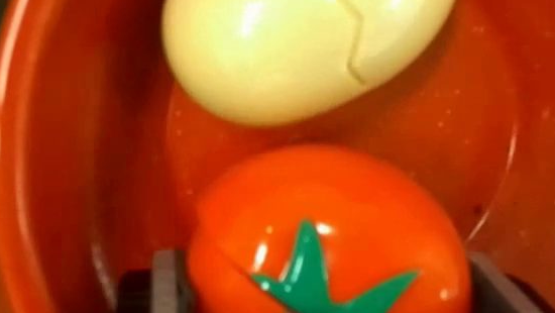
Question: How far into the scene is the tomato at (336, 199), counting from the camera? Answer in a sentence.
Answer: The camera sees the tomato at (336, 199) at a depth of 146 mm.

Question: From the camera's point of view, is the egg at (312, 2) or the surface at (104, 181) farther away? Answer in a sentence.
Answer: Comparing the surface at (104, 181) with the egg at (312, 2), the object at greater depth is the surface at (104, 181).

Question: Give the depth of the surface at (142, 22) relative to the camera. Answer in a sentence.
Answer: Looking through the camera, the surface at (142, 22) is about 168 mm away.

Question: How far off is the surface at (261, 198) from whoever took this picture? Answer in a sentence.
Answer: The surface at (261, 198) lies at roughly 146 mm from the camera.

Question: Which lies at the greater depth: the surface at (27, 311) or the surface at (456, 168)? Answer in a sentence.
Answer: Comparing the surface at (27, 311) with the surface at (456, 168), the object at greater depth is the surface at (456, 168).

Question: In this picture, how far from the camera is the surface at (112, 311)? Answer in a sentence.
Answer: Measured from the camera, the surface at (112, 311) is 162 mm away.

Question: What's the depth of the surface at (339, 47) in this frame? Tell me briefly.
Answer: The depth of the surface at (339, 47) is 150 mm.

